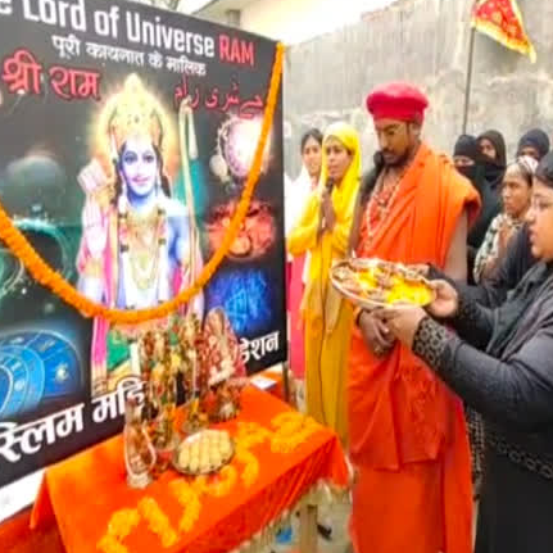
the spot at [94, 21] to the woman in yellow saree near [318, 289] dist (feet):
5.0
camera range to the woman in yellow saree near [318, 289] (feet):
9.5
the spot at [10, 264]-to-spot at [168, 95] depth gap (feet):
1.1
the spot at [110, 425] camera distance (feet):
6.4
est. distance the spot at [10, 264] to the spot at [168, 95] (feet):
2.4
